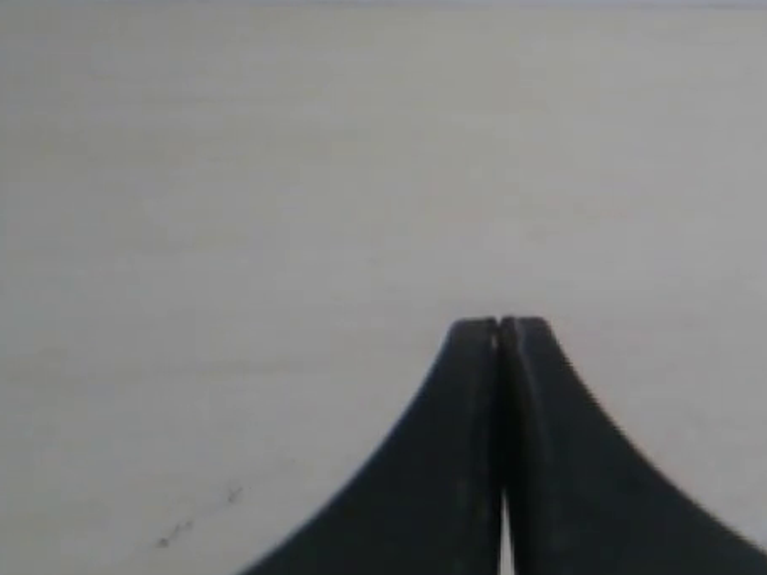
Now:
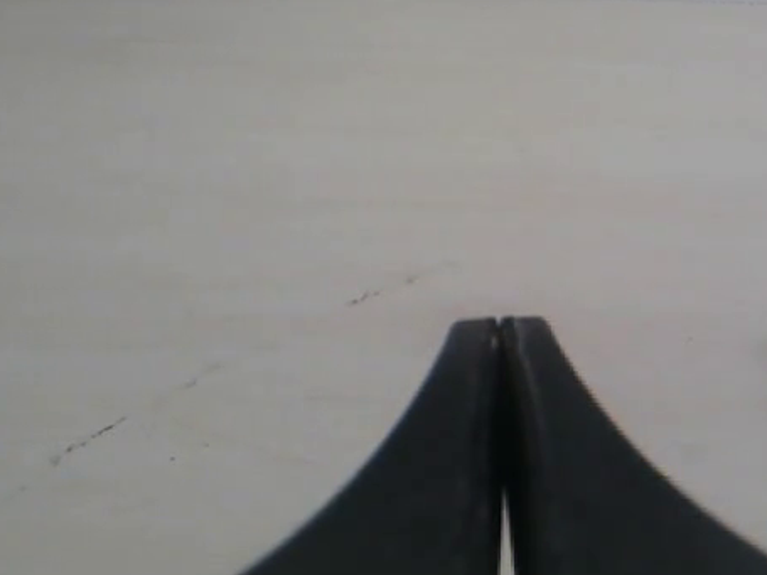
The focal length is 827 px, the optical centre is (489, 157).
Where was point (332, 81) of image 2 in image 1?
[164, 169]
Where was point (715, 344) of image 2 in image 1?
hidden
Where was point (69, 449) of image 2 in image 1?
out of view
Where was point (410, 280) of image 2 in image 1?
[239, 491]
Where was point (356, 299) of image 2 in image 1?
[172, 529]
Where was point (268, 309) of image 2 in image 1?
[63, 557]
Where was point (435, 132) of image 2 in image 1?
[284, 244]
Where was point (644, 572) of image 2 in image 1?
on the gripper
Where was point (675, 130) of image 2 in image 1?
[557, 223]
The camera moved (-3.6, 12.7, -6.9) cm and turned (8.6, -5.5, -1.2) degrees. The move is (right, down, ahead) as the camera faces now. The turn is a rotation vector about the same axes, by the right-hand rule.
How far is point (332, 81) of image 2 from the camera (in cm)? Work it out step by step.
Same point in image 1: (164, 169)
Lens distortion: small
With the camera's turn undone = (164, 169) rotated by (-8.6, 5.5, 1.2) degrees = (248, 286)
Shift in y = 286 − 81 = 205 px
Pixels from centre = 286 − 157 = 129 px
Depth = (focal length × move down − pixels from centre × move ahead) / shift = (827 × 12.7 − 129 × (-6.9)) / 205 = (10502.9 − (-890.1)) / 205 = 11393 / 205 = 55.6 cm
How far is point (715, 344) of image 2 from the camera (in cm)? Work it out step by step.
Same point in image 1: hidden, so can't triangulate
Depth ≈ 37.3 cm
